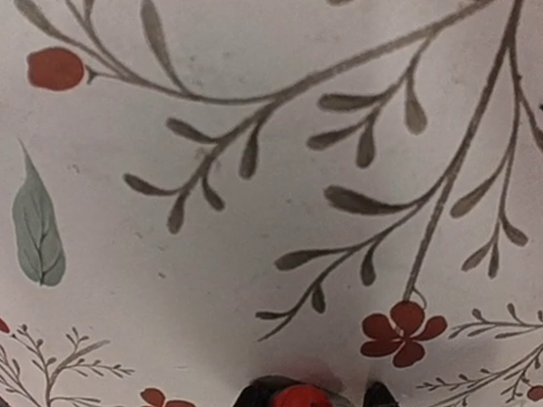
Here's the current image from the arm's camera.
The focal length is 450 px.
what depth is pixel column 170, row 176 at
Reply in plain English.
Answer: It's about 6.9 cm away.
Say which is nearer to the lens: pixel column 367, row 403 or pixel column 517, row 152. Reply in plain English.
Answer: Pixel column 517, row 152, it seems.
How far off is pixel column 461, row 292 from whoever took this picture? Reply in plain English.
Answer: 7.6 cm or so.
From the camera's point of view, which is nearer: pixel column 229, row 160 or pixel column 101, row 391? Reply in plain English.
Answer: Pixel column 229, row 160 is nearer.
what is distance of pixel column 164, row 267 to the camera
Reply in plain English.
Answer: Close to 7.9 cm.
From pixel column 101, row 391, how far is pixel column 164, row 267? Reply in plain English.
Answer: Close to 5.2 cm.
